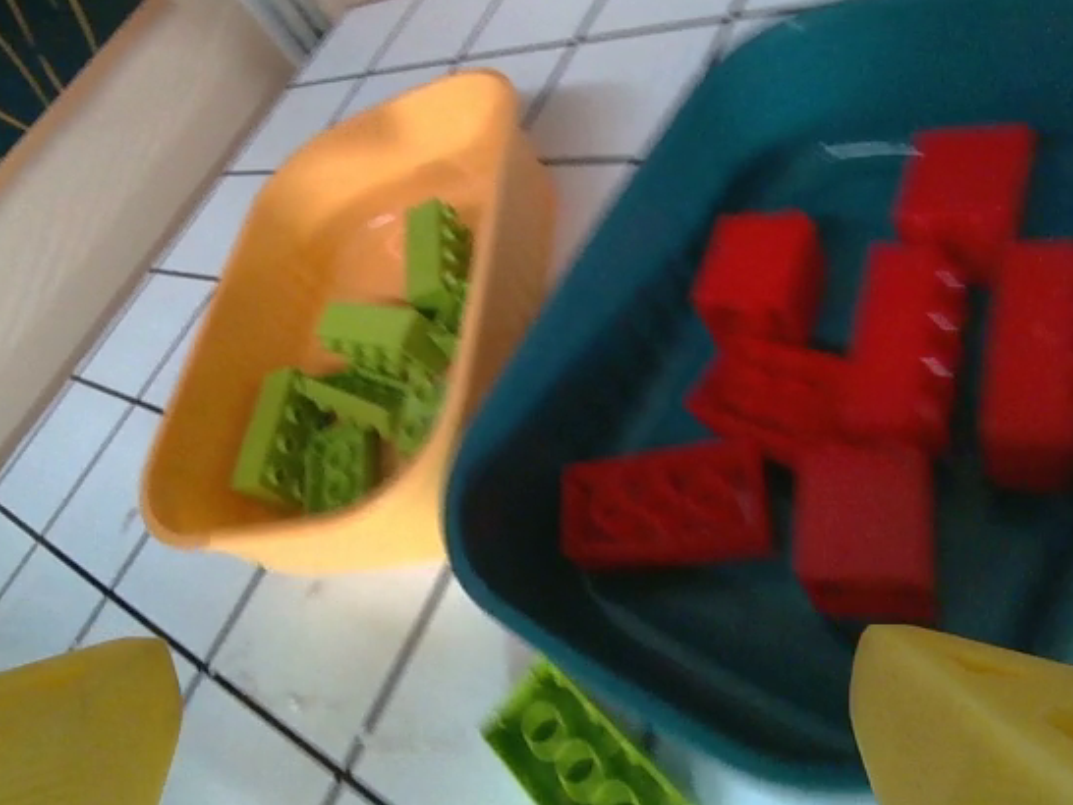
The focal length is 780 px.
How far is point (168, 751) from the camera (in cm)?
9.1
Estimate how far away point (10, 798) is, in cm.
6.4
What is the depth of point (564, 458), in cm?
27.2
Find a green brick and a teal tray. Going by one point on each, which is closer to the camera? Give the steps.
Green brick: at (268, 470), depth ≈ 34.3 cm
Teal tray: at (800, 120), depth ≈ 30.1 cm
Comparison: 30.1 < 34.3
Closer to the camera: teal tray
